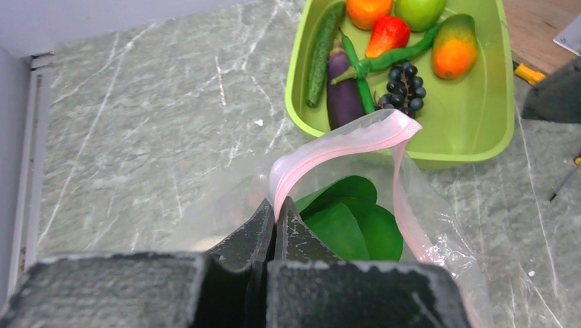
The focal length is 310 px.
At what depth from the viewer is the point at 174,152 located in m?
0.449

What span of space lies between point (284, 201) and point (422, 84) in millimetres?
385

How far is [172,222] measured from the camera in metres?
0.405

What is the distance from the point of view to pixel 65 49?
549mm

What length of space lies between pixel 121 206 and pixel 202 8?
0.384 m

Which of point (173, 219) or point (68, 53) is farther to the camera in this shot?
point (68, 53)

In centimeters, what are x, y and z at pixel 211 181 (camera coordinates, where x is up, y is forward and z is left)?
(-2.4, 42.8, 11.0)

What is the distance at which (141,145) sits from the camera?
0.457m

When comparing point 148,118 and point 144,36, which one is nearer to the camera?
point 148,118

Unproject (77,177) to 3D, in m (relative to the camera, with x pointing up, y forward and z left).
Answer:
(-0.020, 0.440, 0.307)

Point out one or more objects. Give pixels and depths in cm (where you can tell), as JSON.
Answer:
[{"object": "pale pink zipper strip", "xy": [348, 138]}, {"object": "slim green cucumber", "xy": [321, 53], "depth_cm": 46.5}]

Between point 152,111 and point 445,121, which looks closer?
point 445,121

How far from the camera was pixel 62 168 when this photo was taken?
447mm

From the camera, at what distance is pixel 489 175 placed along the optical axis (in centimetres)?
41.1

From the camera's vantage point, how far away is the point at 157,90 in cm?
49.9

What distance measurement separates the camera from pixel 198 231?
1.304 ft

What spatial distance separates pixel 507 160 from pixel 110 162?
564mm

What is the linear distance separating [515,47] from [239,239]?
0.585m
